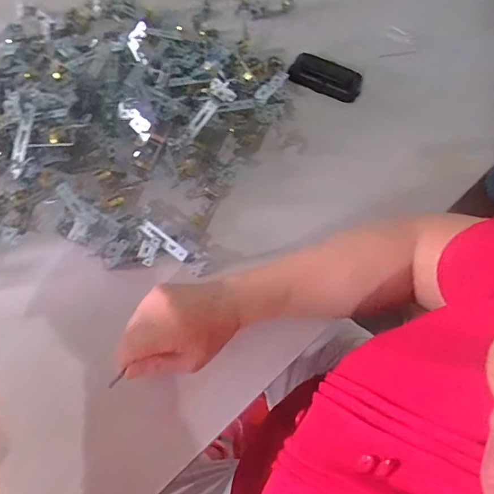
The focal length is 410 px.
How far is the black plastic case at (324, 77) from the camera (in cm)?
60.7
